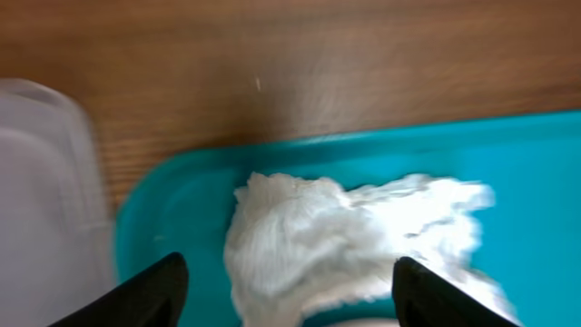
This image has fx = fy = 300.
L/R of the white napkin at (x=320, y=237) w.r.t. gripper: right
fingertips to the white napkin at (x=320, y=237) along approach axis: 30 millimetres
